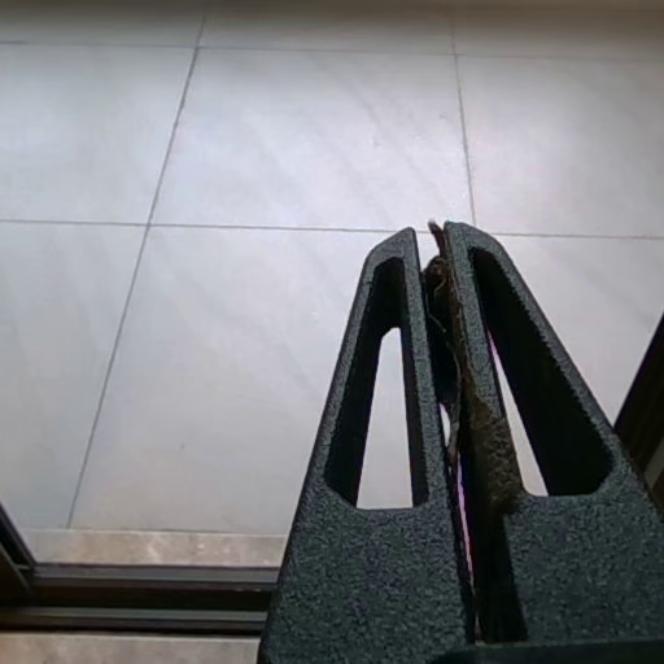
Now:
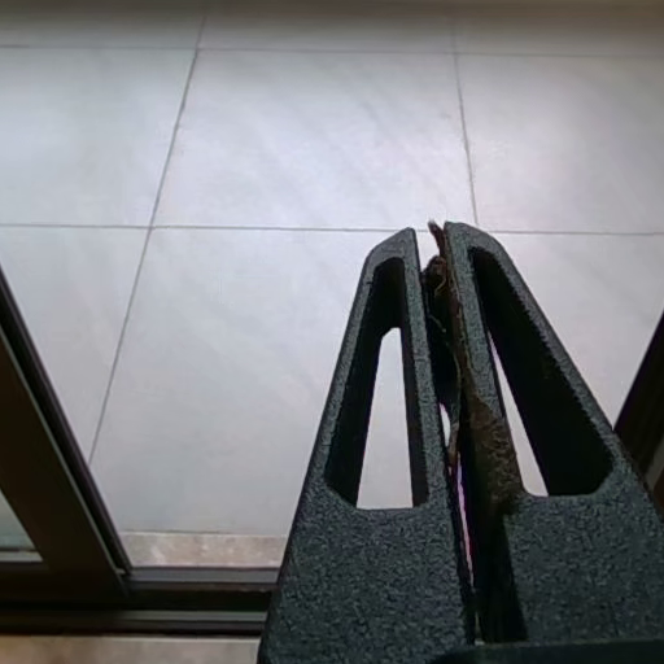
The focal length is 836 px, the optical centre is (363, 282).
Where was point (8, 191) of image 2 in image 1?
[6, 187]
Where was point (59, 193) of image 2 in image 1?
[57, 190]
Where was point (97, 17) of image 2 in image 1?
[97, 14]
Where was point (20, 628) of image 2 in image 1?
[13, 625]
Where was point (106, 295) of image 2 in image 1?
[104, 292]
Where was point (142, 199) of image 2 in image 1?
[140, 196]
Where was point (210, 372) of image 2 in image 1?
[207, 371]
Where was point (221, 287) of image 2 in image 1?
[218, 285]
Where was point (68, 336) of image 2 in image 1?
[64, 333]
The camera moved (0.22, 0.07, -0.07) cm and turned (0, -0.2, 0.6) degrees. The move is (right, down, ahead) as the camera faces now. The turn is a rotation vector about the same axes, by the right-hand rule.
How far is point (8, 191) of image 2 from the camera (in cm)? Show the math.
Match in image 1: (6, 187)
Lens distortion: small
With the camera's turn undone = (6, 187) rotated by (0, 0.2, -0.6) degrees = (8, 191)
Disparity in x = 8 - 8 = 0 px, too small to triangulate
Depth by eye: about 156.1 cm
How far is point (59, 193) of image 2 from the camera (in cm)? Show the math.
Match in image 1: (57, 190)
Lens distortion: small
With the camera's turn undone = (57, 190) rotated by (0, 0.2, -0.6) degrees = (59, 193)
Disparity in x = 59 - 59 = 0 px, too small to triangulate
Depth by eye: about 155.8 cm
